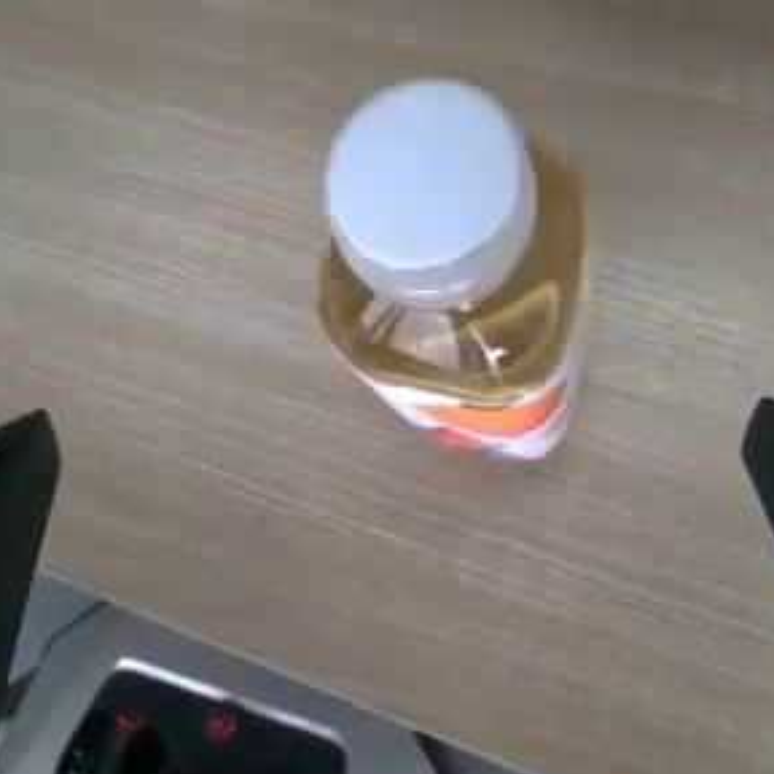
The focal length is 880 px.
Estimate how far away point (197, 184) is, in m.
0.37
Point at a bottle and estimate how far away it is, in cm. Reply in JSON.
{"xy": [452, 280], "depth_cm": 17.6}
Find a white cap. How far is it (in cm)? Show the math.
Location: (428, 173)
Edge pixels: (430, 79), (430, 307)
Span in pixels = 307 − 79 = 228 px
Actual span ≈ 4.4 cm
Distance = focal length × actual span / span in pixels = 880 × 4.4 / 228 = 17.0 cm
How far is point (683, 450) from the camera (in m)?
0.32
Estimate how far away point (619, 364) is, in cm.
32.9
